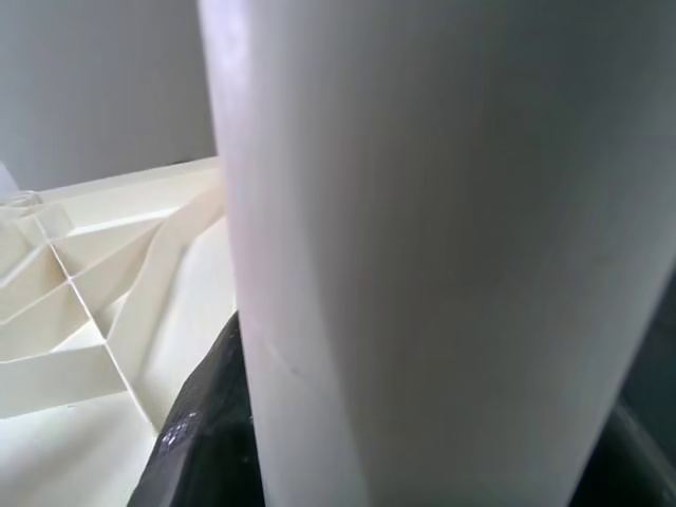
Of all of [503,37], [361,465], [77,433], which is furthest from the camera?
[77,433]

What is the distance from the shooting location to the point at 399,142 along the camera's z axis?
0.044 meters

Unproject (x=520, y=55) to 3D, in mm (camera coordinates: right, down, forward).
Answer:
(17, -18, 41)

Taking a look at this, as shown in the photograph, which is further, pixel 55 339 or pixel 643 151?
pixel 55 339

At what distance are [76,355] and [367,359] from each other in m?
0.272

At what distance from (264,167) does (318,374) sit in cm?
2.8

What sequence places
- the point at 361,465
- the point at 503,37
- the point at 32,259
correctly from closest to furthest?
the point at 503,37, the point at 361,465, the point at 32,259

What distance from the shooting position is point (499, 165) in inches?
1.72

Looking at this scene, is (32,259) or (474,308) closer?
(474,308)

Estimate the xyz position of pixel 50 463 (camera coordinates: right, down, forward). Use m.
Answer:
(-0.144, 0.108, 0.212)

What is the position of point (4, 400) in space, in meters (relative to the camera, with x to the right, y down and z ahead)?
(-0.193, 0.089, 0.246)

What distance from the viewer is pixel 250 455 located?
0.210 ft

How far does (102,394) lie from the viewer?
253mm

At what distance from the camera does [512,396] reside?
0.055 metres

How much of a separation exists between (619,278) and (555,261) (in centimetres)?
1.1

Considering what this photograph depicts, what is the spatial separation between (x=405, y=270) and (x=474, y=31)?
25 mm

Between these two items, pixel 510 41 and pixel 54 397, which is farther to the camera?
pixel 54 397

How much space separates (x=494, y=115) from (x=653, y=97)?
0.017m

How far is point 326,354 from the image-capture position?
55 millimetres

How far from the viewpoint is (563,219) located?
0.046m

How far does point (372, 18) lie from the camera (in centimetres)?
4.0

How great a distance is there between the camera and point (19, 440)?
0.226 metres
